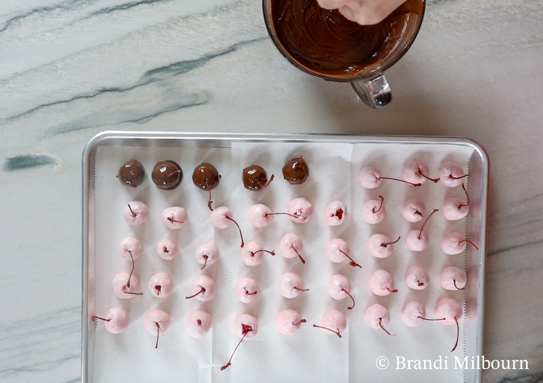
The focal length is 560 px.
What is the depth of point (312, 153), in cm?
46.3
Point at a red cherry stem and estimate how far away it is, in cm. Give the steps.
Pixel: (400, 181)
Opposite edges: (378, 177), (421, 184)
Size in the image = √((421 − 378)² + (184 − 177)²) = 44 px
True size ≈ 3.6 cm
Depth = focal length × true size / size in the image = 560 × 3.6 / 44 = 45.8 cm
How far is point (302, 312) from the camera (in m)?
0.475
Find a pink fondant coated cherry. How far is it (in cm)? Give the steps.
Pixel: (114, 320)
Opposite edges: (90, 319), (129, 320)
Size in the image = √((129 − 90)² + (320 − 319)²) = 39 px
True size ≈ 3.2 cm
Depth = focal length × true size / size in the image = 560 × 3.2 / 39 = 45.9 cm
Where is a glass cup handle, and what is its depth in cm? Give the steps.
Pixel: (373, 91)
Opposite edges: (351, 82), (391, 98)
Size in the image = √((391 − 351)² + (98 − 82)²) = 43 px
True size ≈ 3.2 cm
Depth = focal length × true size / size in the image = 560 × 3.2 / 43 = 41.7 cm
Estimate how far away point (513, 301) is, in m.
0.476
